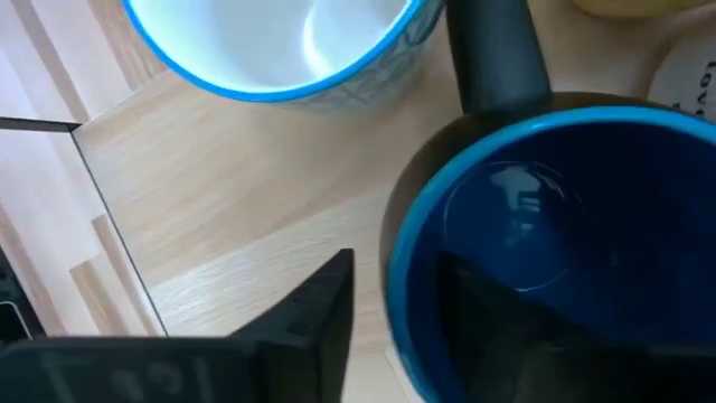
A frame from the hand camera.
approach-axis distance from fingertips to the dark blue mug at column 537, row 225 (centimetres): 3
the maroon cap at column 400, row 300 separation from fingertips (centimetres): not in view
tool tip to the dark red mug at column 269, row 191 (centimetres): dark red mug not visible
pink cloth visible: no
